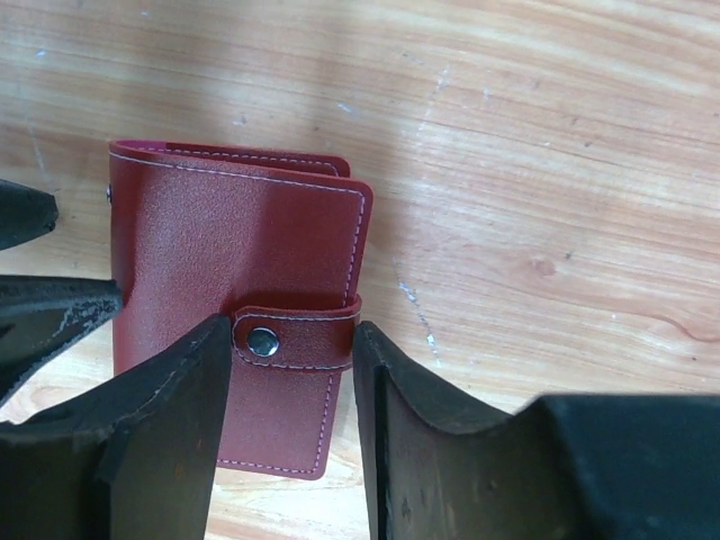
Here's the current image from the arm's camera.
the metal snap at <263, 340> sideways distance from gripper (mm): 8 left
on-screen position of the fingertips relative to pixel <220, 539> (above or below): above
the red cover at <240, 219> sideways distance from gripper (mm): 14 left
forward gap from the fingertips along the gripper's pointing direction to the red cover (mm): 17
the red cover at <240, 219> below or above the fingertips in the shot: above
